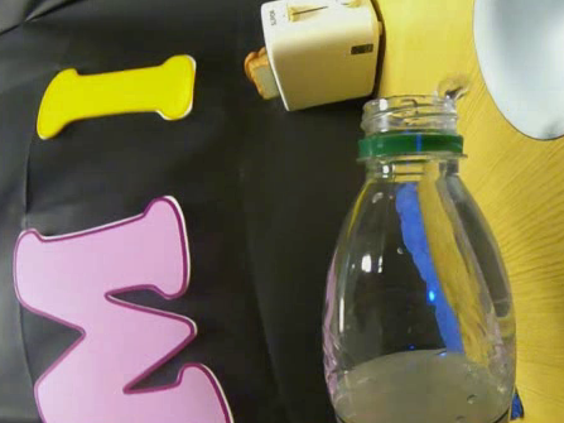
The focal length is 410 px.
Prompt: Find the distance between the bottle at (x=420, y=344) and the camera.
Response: It's roughly 8.6 cm from the lens.

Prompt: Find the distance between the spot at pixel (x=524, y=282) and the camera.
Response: It's roughly 21.8 cm from the lens.

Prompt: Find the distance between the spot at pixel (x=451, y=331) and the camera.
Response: It's roughly 8.5 cm from the lens.

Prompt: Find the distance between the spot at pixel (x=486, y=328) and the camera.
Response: It's roughly 8.6 cm from the lens.

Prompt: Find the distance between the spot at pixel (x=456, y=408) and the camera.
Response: It's roughly 8.2 cm from the lens.

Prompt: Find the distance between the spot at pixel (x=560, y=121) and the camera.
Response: It's roughly 9.3 cm from the lens.

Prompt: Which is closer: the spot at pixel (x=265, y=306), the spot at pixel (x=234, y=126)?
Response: The spot at pixel (x=265, y=306), I think.

